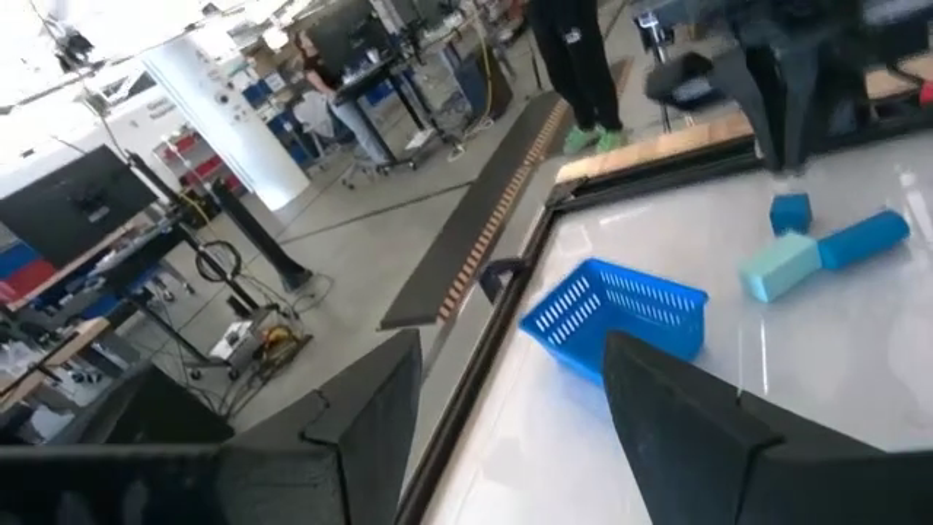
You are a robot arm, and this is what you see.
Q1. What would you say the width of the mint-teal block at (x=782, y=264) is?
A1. 0.041 meters

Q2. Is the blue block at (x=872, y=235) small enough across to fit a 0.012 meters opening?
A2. nope

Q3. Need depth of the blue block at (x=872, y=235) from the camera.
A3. 0.397 meters

